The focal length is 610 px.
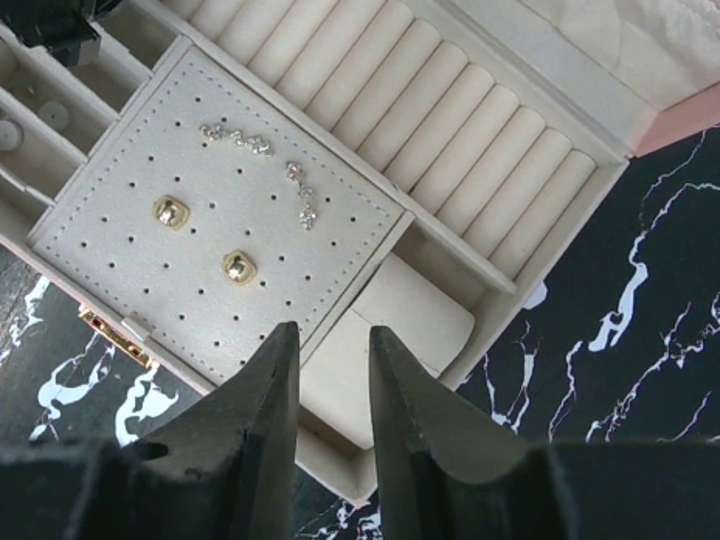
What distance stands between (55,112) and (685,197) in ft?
1.01

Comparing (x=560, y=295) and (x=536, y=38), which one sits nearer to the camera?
(x=536, y=38)

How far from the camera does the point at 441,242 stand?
239mm

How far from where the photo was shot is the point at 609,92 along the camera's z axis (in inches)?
9.05

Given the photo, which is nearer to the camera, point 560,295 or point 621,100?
point 621,100

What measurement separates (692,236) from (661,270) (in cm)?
2.4

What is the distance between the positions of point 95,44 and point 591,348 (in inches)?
10.66

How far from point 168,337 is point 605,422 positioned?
0.23 metres

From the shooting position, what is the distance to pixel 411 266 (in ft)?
0.81

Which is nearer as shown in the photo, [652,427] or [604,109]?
[604,109]

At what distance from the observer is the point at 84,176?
220 millimetres

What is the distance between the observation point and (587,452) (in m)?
0.04

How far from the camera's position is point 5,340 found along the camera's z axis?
298 millimetres

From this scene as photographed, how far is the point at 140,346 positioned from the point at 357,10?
0.509ft

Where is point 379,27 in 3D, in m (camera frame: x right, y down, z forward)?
(0.007, -0.095, 0.236)

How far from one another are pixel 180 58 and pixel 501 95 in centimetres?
12.5

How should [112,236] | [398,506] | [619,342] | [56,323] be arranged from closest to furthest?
[398,506] → [112,236] → [56,323] → [619,342]

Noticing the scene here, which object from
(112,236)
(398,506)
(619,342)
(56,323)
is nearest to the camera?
(398,506)

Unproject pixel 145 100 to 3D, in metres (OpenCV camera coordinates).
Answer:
(-0.080, -0.063, 0.221)

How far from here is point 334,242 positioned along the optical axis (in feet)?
0.76

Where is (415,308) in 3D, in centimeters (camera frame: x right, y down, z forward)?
(2.1, 1.4, 23.1)

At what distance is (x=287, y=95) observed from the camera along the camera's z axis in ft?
0.77

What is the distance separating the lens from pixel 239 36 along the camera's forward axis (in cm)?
23.1
